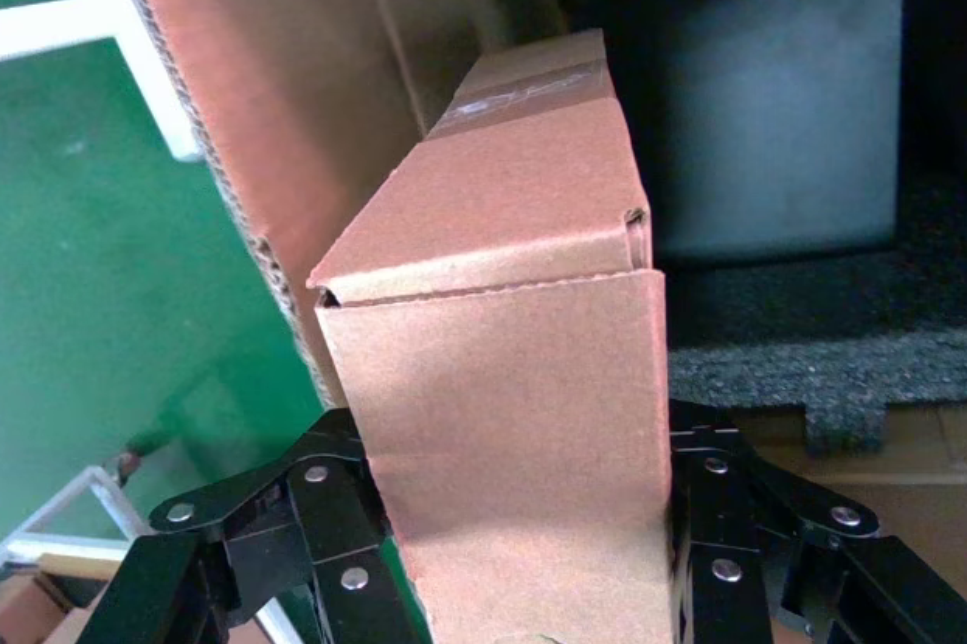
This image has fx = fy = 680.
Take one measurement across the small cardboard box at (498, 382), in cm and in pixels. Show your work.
True size ≈ 5.5 cm
Endpoints: (353, 412), (665, 348)
Size in the image = sqrt((665 - 353)^2 + (412 - 348)^2) = 318 px
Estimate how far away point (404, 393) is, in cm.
11.7
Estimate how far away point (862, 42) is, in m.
0.331
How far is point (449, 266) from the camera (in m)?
0.104
